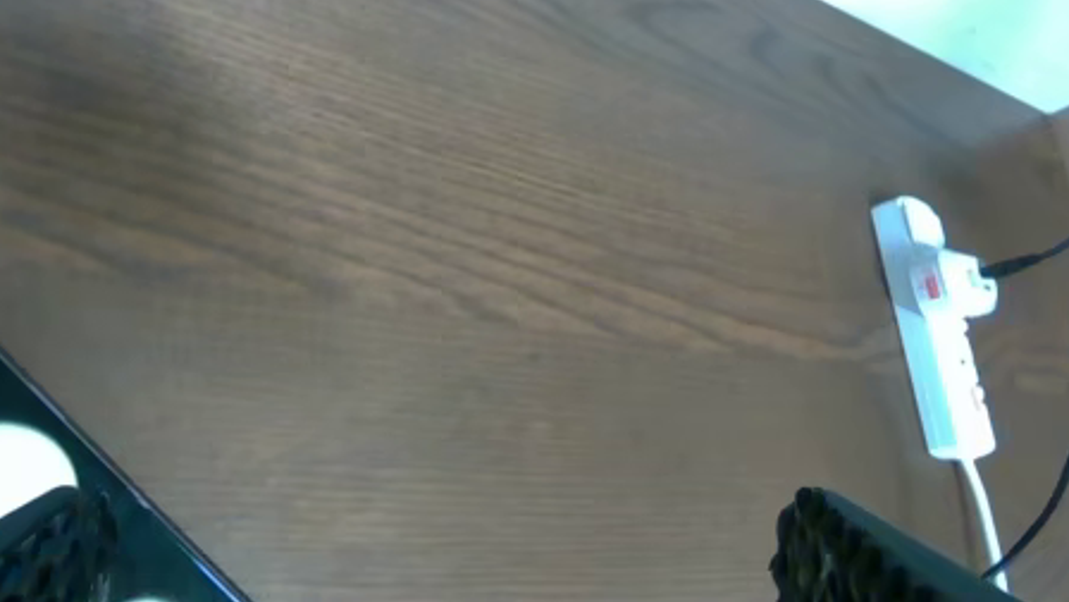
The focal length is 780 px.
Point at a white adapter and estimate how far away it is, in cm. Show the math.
Location: (943, 292)
Edges: (920, 202), (983, 455)
Apparent size = √((983 - 920)² + (455 - 202)²) = 261 px
Real size ≈ 19.9 cm
Depth = focal length · real size / apparent size = 780 · 19.9 / 261 = 59.5 cm
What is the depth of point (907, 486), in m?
0.55
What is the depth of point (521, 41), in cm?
48.7
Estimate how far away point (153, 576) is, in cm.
28.6
